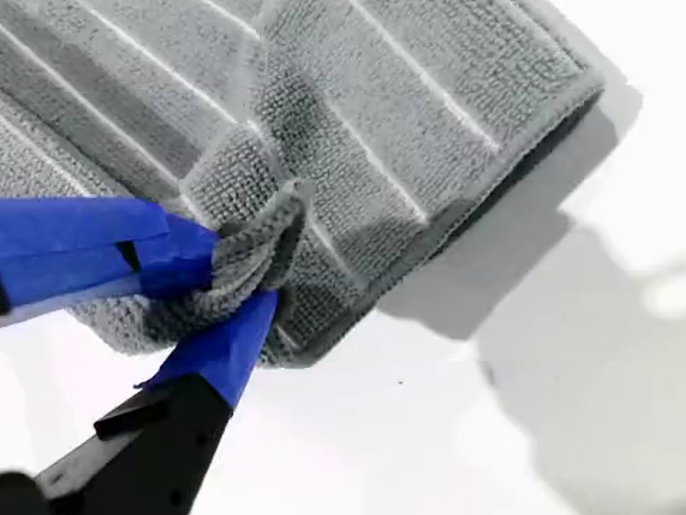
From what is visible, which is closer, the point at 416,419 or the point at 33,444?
the point at 416,419

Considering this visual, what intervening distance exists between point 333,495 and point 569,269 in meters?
0.11

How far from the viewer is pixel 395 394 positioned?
0.20 meters

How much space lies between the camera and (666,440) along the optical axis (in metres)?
0.17

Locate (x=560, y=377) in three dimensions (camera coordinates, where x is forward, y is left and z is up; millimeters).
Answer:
(185, -61, -33)

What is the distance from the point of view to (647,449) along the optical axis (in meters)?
0.18

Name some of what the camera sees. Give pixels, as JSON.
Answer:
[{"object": "towel", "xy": [143, 41]}]

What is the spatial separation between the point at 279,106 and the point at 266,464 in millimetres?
131

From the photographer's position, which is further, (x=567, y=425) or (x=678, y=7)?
(x=567, y=425)

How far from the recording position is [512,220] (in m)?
0.18

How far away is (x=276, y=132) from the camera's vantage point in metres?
0.17

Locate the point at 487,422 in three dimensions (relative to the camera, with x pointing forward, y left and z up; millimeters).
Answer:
(198, -43, -49)

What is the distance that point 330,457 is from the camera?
219 millimetres

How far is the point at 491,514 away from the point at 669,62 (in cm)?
13.6

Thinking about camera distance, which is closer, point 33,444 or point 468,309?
point 468,309

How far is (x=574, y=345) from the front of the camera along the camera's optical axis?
18.1cm

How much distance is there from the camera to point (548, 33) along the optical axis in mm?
146

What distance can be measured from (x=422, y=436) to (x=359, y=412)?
0.02m
